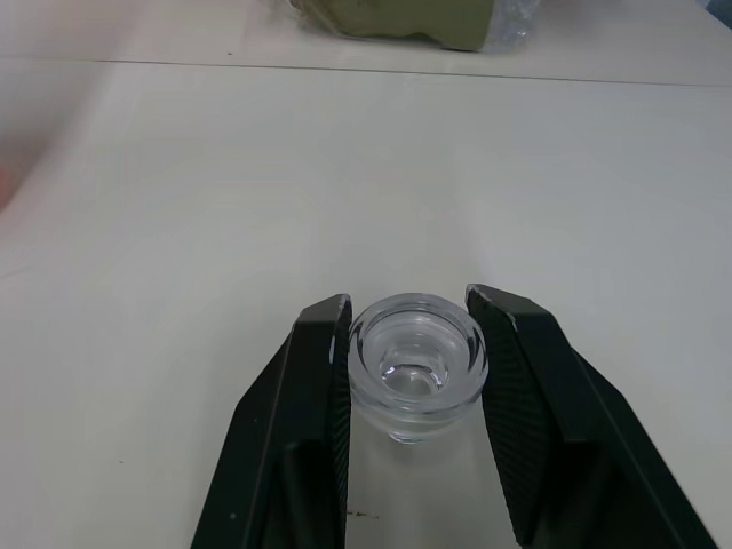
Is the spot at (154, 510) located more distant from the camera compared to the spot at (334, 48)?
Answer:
No
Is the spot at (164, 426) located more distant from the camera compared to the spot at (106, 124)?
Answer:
No
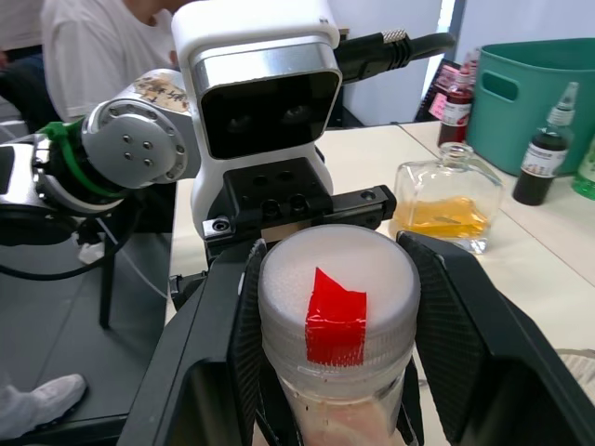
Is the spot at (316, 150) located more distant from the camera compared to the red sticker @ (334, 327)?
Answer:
Yes
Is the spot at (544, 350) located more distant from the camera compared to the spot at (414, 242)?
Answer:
No
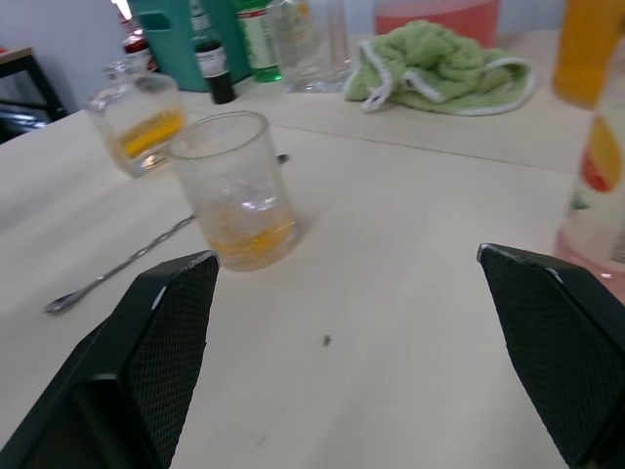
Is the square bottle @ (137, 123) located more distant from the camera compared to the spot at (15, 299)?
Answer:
Yes
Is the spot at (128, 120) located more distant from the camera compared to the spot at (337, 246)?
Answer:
Yes
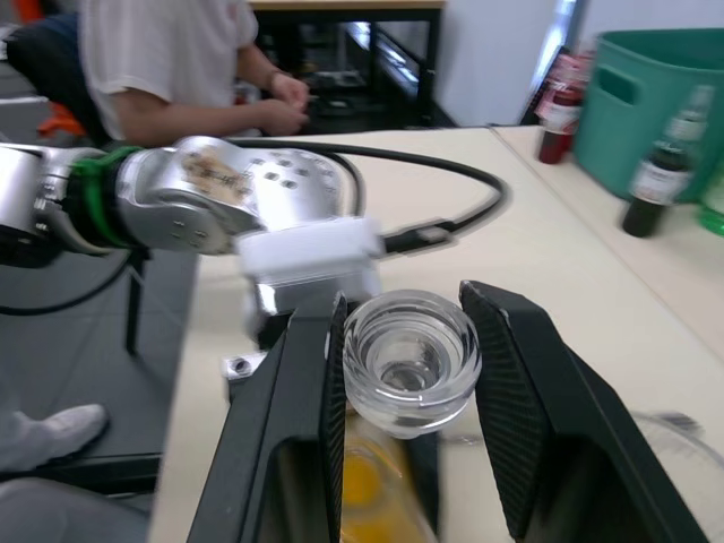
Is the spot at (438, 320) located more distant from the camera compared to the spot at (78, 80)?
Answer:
No
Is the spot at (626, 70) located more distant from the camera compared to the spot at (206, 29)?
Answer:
No
